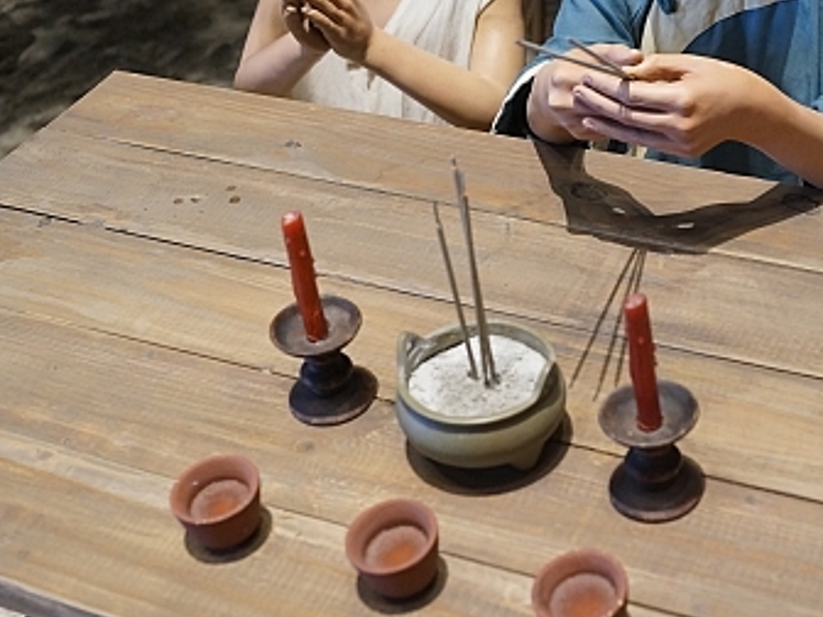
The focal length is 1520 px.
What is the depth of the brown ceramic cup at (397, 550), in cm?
131.2
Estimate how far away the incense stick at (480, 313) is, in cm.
143.6
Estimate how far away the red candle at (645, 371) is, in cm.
132.5
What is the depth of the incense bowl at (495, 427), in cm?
139.0
